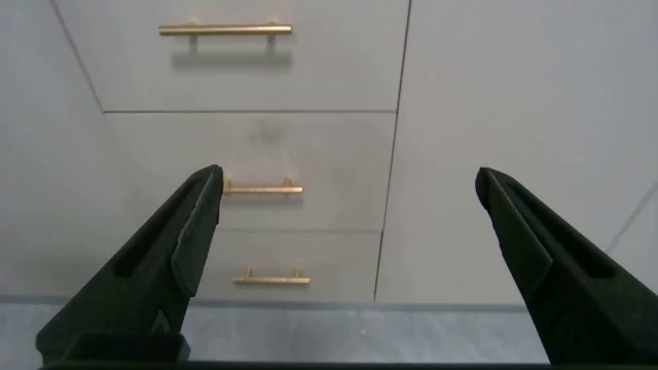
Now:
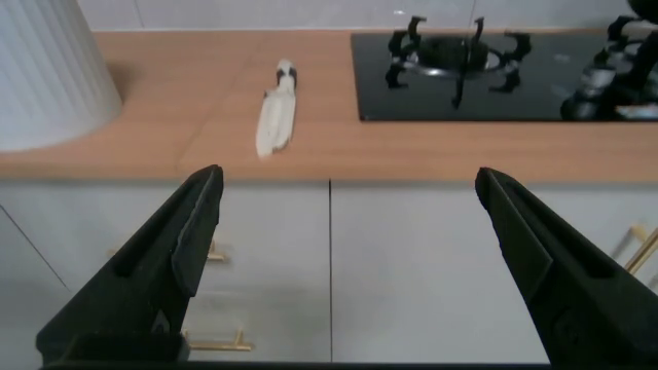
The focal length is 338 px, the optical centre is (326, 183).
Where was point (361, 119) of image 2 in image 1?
out of view
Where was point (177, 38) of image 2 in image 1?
out of view
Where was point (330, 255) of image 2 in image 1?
[398, 71]
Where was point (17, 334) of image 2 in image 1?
[33, 216]
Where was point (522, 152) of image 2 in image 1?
out of view
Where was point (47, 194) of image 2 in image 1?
out of view
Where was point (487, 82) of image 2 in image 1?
out of view
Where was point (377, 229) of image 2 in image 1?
[459, 20]
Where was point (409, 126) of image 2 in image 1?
out of view
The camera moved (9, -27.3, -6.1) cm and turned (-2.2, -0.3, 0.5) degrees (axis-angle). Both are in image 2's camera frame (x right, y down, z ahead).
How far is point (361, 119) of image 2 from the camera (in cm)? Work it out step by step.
In image 1: out of view, so can't triangulate
Depth: about 40.4 cm
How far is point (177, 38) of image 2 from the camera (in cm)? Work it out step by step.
In image 1: out of view, so can't triangulate
Depth: about 67.6 cm
